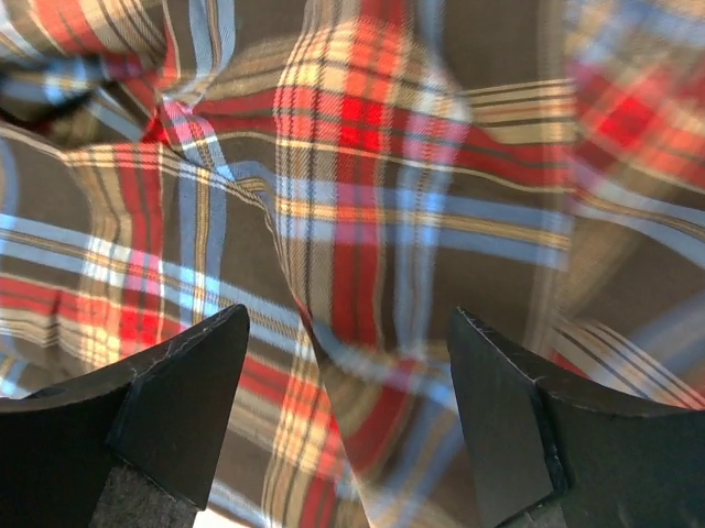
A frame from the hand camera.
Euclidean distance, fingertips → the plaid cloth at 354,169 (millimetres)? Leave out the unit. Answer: 56
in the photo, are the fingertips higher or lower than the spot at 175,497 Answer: higher
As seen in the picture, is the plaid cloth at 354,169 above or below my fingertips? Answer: above
